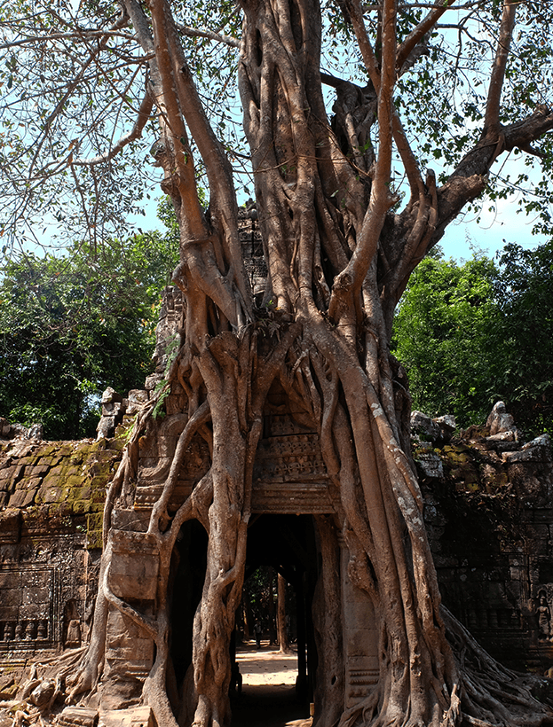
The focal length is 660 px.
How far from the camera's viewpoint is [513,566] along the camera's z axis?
6102 mm

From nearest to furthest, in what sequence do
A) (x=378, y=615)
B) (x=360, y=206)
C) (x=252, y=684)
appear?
(x=378, y=615), (x=360, y=206), (x=252, y=684)

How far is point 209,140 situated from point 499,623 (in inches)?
195

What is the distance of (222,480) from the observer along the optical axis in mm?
4898

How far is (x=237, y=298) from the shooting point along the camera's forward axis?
5293 mm

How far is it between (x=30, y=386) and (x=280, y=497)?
27.0 ft

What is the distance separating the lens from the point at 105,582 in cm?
506

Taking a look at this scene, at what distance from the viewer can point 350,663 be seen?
188 inches

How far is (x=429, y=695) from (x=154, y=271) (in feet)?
31.2

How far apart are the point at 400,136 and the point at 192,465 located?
3.12 metres

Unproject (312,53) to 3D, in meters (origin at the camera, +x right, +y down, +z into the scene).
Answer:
(0.34, -2.98, 6.32)

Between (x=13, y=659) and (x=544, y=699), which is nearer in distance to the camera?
(x=544, y=699)

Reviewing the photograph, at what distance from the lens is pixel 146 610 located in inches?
197

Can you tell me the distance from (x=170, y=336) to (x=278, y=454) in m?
1.82

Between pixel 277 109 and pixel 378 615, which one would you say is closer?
pixel 378 615

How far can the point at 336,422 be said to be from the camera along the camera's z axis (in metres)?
5.05

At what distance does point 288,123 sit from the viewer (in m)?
6.06

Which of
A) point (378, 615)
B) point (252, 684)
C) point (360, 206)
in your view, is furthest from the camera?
point (252, 684)

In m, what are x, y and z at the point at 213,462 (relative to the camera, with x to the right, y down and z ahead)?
(-0.48, 0.75, 5.01)

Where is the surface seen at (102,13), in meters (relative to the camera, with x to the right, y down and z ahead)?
(-1.71, -3.44, 6.48)

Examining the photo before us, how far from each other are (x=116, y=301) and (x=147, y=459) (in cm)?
219

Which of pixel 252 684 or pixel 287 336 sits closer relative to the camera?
pixel 287 336

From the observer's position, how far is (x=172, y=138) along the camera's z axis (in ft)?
16.9
